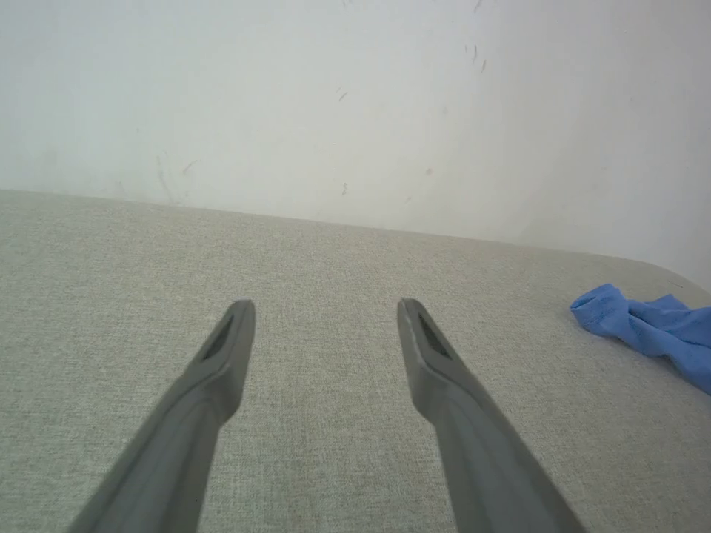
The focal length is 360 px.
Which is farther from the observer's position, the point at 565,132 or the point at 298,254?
the point at 565,132

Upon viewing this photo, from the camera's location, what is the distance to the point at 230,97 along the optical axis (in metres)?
0.461

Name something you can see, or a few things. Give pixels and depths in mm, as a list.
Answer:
- garment (698, 340): 325 mm

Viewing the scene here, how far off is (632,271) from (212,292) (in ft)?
1.789

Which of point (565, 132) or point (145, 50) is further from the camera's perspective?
point (565, 132)

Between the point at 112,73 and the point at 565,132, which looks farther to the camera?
the point at 565,132

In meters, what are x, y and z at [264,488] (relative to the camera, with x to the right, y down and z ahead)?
(-0.042, 0.102, 0.168)

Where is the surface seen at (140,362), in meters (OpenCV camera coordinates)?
(-0.123, 0.055, 0.204)

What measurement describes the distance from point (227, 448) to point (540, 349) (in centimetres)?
23.8

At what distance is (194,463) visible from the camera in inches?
2.56

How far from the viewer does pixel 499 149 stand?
56.9 centimetres

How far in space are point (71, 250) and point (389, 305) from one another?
25.7cm

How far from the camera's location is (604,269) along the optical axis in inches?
19.15

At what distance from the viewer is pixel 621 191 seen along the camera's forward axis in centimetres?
65.6

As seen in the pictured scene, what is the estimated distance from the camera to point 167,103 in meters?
0.452

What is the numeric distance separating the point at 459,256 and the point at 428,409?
348 mm

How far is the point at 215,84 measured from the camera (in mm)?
450

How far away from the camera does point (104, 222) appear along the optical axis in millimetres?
328
